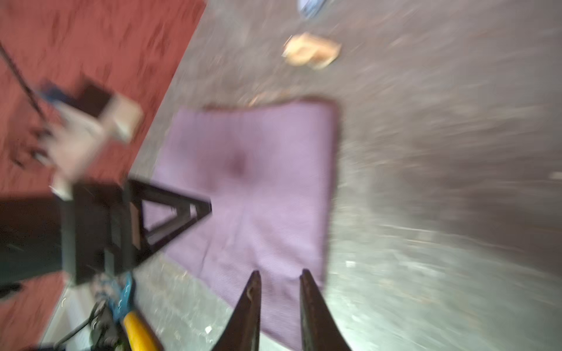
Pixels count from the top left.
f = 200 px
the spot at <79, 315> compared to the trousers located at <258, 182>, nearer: trousers located at <258, 182>
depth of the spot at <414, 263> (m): 0.184
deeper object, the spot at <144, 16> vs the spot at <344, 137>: spot at <144, 16>
